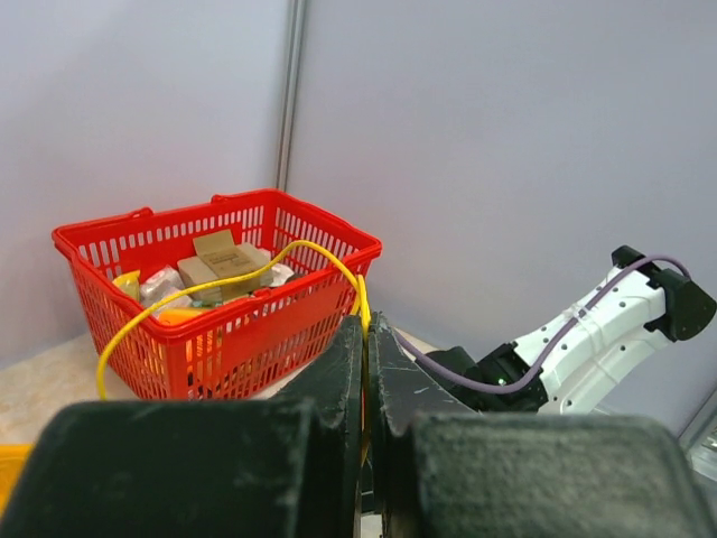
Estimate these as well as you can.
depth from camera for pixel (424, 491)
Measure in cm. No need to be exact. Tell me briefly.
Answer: The camera is separated from pixel (424, 491) by 3 centimeters.
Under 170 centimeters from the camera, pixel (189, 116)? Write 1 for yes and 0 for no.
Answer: 1
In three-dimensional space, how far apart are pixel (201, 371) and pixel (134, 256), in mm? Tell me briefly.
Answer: The estimated distance from pixel (134, 256) to pixel (201, 371) is 286 millimeters.
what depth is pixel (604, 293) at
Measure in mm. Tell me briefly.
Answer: The distance between the lens and pixel (604, 293) is 522 millimeters.
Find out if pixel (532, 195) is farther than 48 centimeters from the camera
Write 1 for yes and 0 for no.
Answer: 1
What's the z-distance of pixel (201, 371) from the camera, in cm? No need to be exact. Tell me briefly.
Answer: The distance between the lens and pixel (201, 371) is 60 centimeters.
